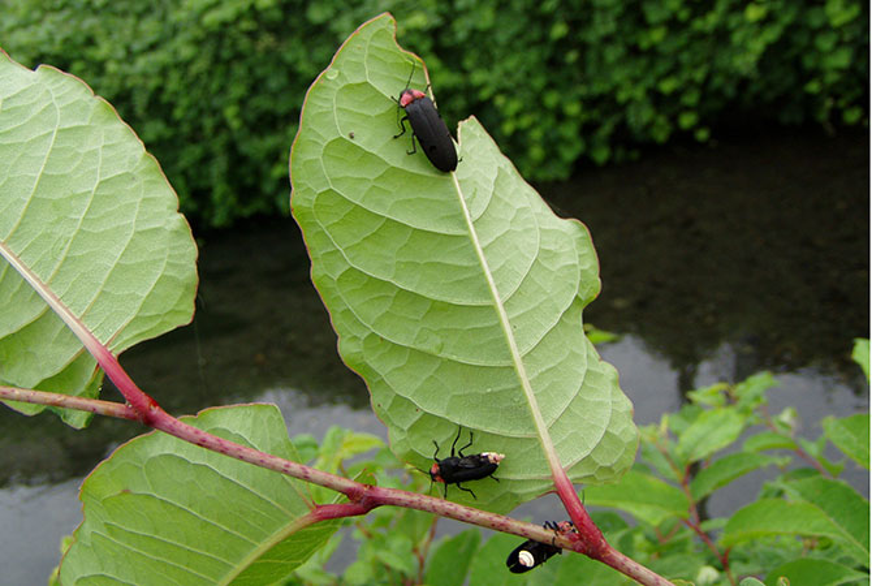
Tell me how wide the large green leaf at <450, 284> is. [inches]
Around 2 inches across.
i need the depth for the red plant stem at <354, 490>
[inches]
About 8 inches from the camera.
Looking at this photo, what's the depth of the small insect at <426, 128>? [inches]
Approximately 8 inches.
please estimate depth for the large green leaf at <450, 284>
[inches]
That's 8 inches.
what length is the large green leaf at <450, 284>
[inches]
I'd put the large green leaf at <450, 284> at 4 inches.
